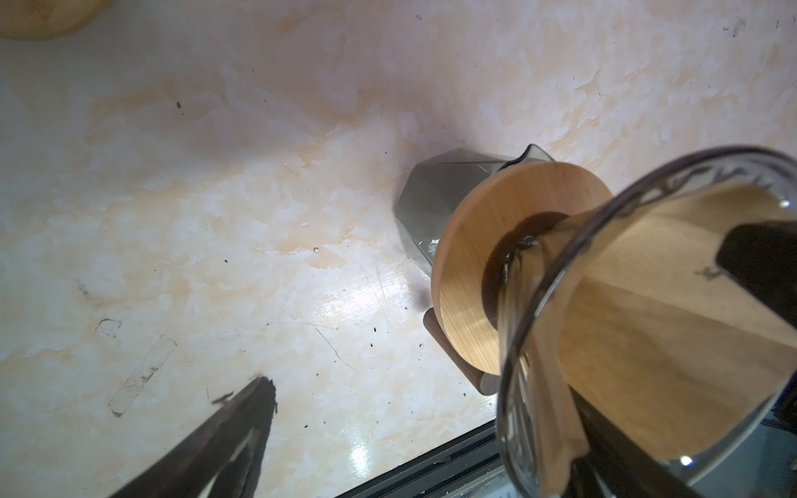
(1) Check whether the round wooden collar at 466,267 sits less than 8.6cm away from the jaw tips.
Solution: Yes
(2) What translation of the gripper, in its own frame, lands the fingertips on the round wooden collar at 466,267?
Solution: 2.9cm to the right, 2.3cm up, 4.0cm forward
